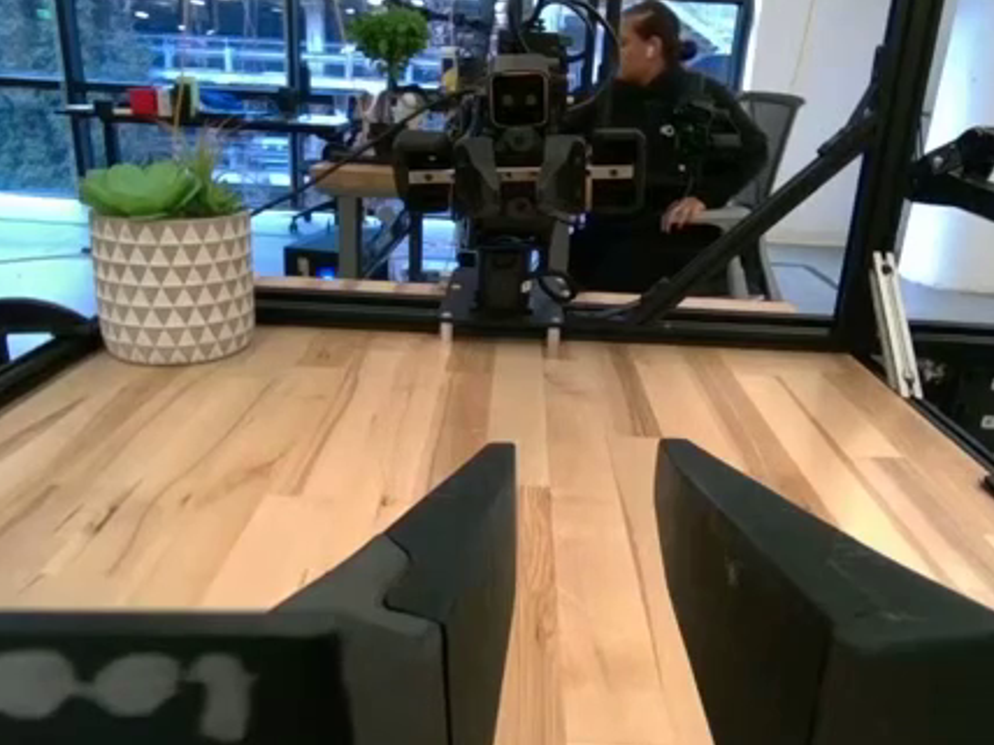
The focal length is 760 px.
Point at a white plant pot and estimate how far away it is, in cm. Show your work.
Position in the image: (173, 265)
Opposite edges: (172, 222), (174, 364)
Size in the image = √((174 - 172)² + (364 - 222)²) = 142 px
Real size ≈ 12.2 cm
Depth = focal length · real size / size in the image = 760 · 12.2 / 142 = 65.3 cm
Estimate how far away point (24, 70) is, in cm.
392.1
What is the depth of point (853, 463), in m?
0.55
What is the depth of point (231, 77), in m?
3.93
